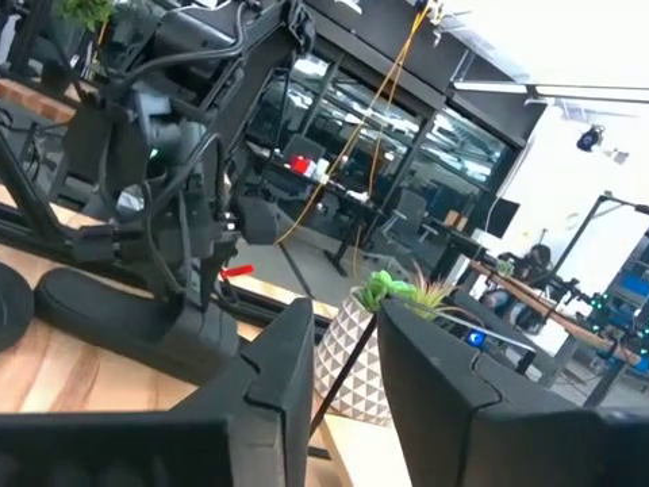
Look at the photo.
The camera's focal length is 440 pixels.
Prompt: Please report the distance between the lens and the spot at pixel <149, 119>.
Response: 0.318 metres.

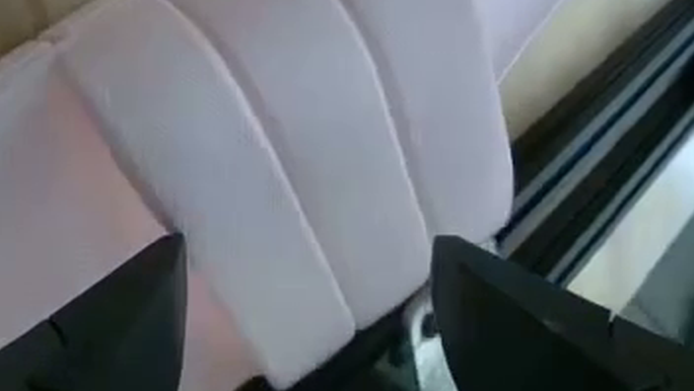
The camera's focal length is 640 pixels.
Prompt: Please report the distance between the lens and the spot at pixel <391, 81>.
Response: 0.128 metres.

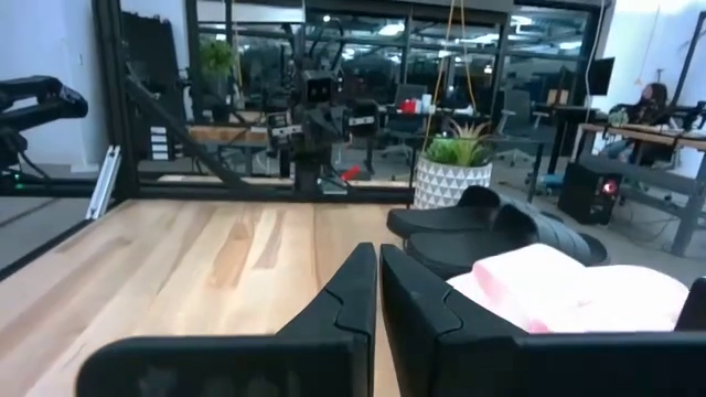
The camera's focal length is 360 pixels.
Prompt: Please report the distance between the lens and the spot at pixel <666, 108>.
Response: 3.184 metres.

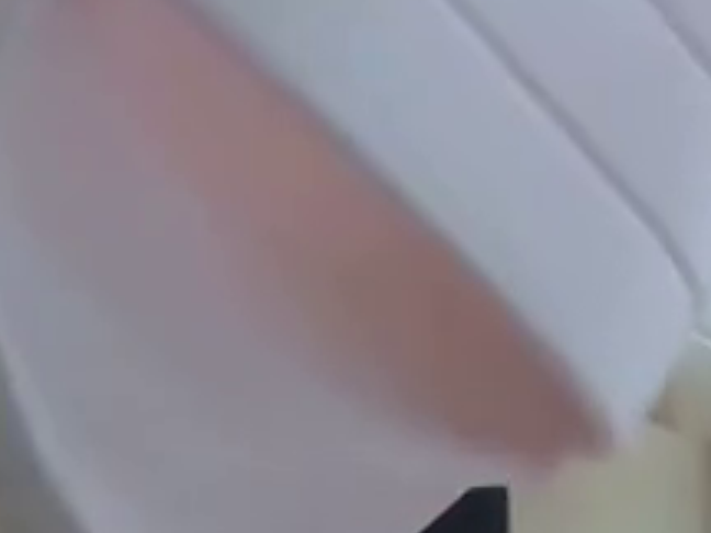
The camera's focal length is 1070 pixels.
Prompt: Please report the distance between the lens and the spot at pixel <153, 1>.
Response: 0.127 metres.

